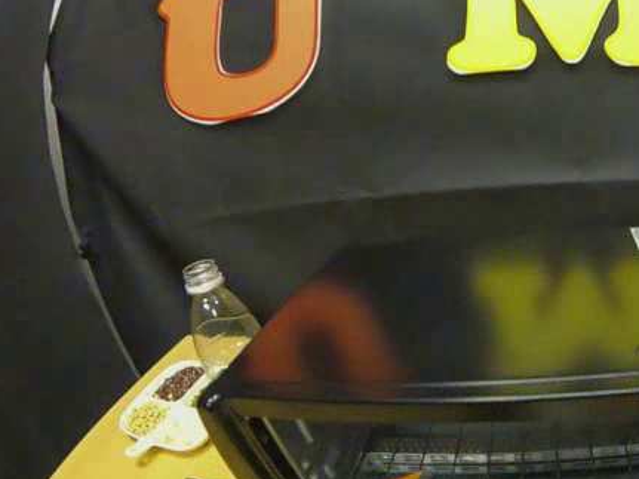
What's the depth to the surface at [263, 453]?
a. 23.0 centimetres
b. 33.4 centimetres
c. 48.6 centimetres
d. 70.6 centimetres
a
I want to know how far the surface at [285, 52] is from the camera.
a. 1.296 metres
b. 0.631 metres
b
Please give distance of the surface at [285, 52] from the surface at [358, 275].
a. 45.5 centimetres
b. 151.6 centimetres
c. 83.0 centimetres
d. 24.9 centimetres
a
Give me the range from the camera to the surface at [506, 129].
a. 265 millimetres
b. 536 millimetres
b
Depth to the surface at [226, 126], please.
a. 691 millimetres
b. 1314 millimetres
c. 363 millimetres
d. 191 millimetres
a
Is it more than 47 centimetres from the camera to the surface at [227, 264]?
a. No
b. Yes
b
